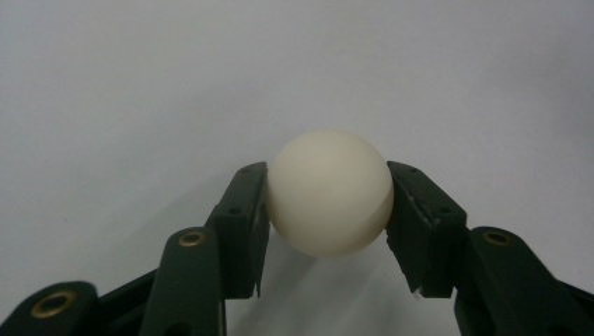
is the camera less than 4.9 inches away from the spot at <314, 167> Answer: Yep
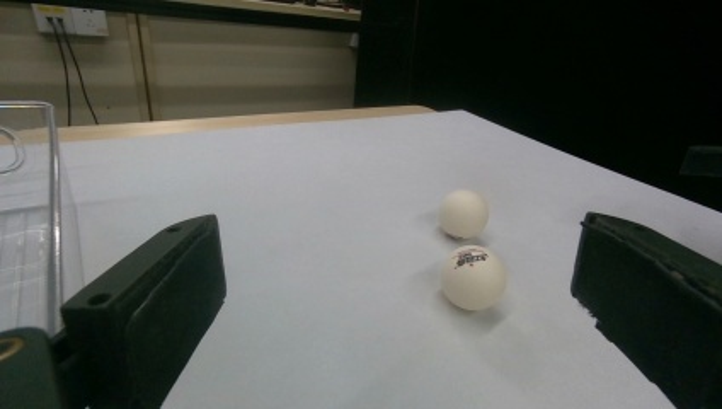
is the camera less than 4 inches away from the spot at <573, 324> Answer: Nope
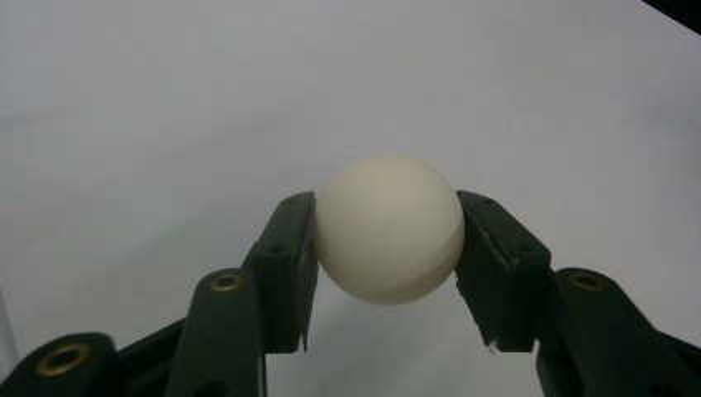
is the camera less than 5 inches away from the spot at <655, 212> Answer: Nope
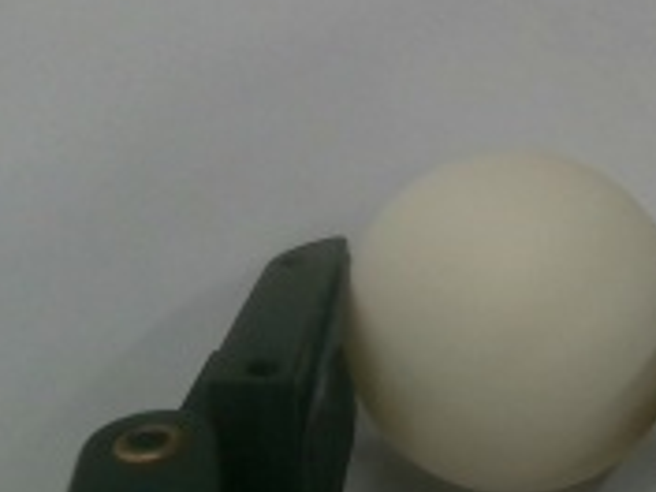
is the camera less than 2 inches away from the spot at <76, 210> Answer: Nope
